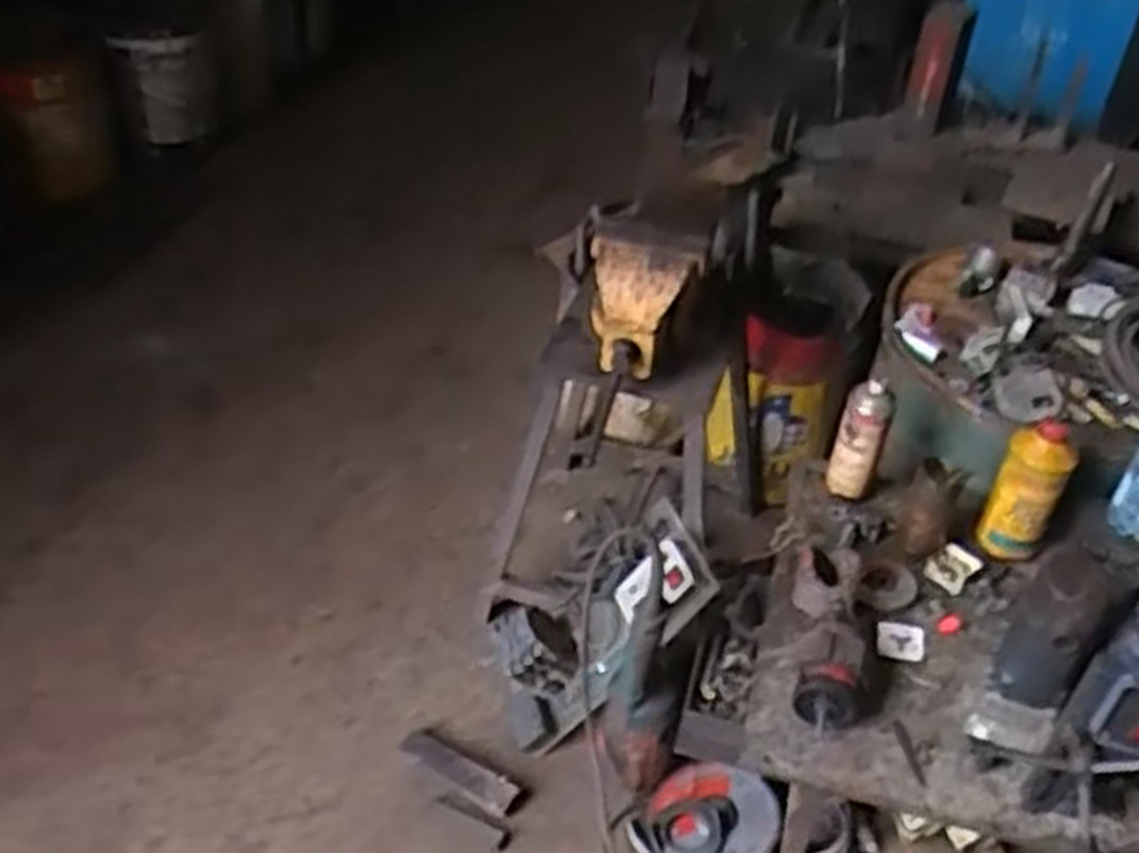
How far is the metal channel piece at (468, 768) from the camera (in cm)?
166.8
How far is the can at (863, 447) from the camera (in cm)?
166.3
